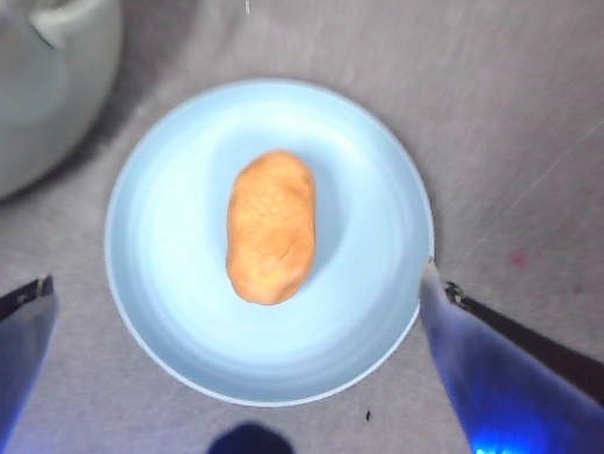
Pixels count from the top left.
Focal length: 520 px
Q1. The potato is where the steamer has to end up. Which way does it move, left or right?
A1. right

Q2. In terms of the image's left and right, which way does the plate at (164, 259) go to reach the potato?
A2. right

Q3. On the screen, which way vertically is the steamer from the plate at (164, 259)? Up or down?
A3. up

